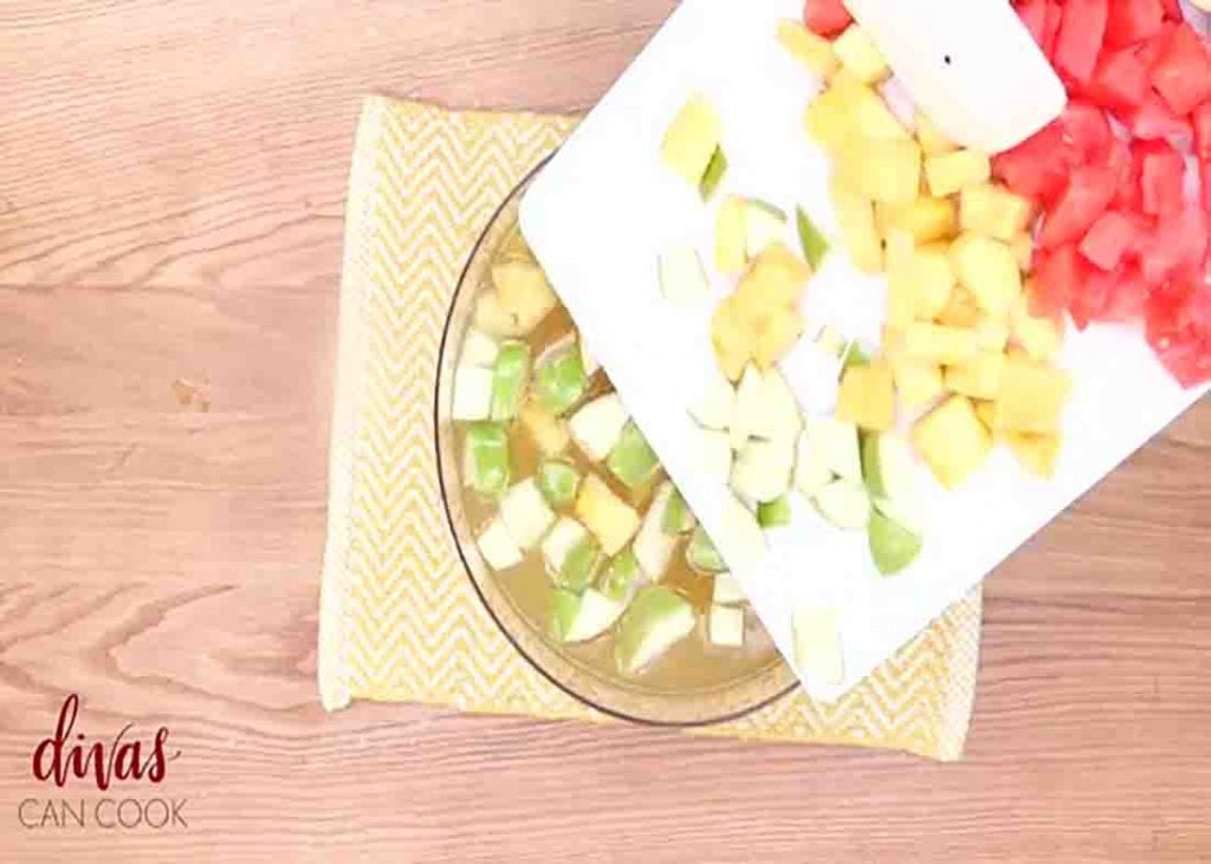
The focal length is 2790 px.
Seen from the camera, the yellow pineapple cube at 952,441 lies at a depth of 0.94m.
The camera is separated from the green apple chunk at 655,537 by 1.01m.
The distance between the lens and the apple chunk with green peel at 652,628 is 1.01m.
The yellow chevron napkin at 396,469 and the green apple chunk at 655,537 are 0.12m apart.
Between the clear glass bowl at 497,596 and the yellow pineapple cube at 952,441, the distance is 0.19m.
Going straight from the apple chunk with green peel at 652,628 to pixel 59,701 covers 0.24m.
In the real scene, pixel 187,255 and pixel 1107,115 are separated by 0.36m, point to point.
